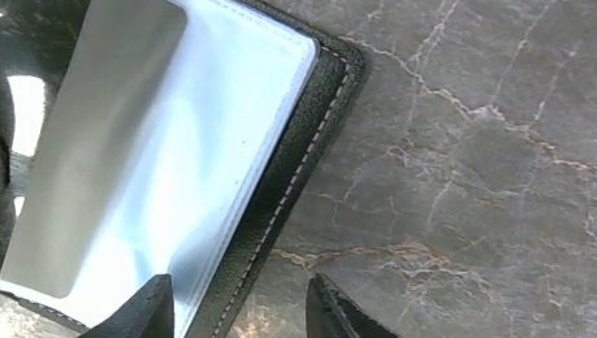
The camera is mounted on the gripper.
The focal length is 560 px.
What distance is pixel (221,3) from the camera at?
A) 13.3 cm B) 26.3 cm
A)
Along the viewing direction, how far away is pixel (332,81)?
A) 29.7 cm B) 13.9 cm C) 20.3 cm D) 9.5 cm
B)
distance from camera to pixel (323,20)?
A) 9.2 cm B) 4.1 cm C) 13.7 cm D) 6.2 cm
C)
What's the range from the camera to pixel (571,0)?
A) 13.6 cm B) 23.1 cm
A)
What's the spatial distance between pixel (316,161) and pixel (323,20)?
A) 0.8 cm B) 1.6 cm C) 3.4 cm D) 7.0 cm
C)
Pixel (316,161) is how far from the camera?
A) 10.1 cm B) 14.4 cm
B)
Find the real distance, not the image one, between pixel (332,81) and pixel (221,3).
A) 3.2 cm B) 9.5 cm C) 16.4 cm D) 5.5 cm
A)
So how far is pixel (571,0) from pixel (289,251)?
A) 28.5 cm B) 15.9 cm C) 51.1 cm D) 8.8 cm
D)
